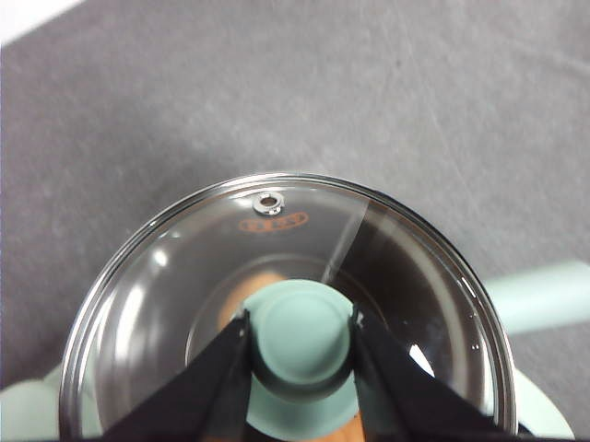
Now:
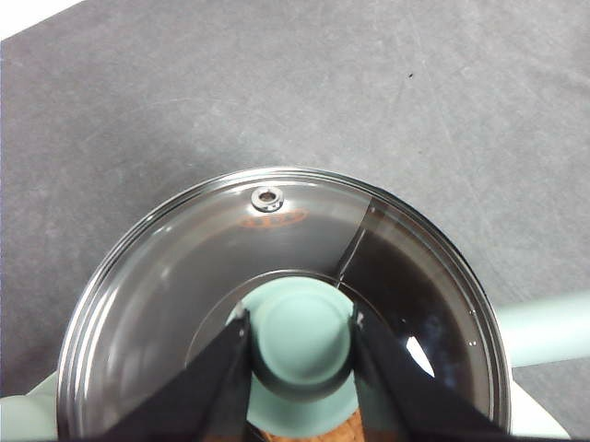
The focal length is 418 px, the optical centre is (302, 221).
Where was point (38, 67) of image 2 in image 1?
[36, 72]
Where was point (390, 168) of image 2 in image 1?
[380, 155]
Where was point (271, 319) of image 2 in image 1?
moved
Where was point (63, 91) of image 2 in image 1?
[61, 94]
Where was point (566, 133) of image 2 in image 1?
[552, 115]
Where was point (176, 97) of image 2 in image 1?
[170, 95]
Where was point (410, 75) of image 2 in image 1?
[398, 64]
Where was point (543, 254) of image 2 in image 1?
[529, 233]
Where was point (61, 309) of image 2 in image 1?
[70, 303]
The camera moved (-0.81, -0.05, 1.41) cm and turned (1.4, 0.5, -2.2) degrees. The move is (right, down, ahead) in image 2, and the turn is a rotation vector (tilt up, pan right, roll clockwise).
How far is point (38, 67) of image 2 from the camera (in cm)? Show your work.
Same point in image 1: (36, 72)
Lens distortion: small
Corrected for the turn = (36, 72) rotated by (-1.4, -0.5, 2.2) degrees = (39, 73)
Parallax in y = 73 - 67 = 6 px, too small to triangulate
Depth by eye ≈ 38.4 cm
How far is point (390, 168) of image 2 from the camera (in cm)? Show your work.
Same point in image 1: (380, 155)
Lens distortion: small
Corrected for the turn = (380, 155) rotated by (-1.4, -0.5, 2.2) degrees = (378, 168)
Parallax in x = 378 - 390 = -12 px
Pixels from centre = 378 - 302 = 76 px
Depth = (focal length * move right - pixels from centre * move ahead) / parallax = (418 * (-0.81) - 76 * 1.41) / (-12) = (-338.58 - 107.16) / (-12) = -445.74 / (-12) = 37.1 cm
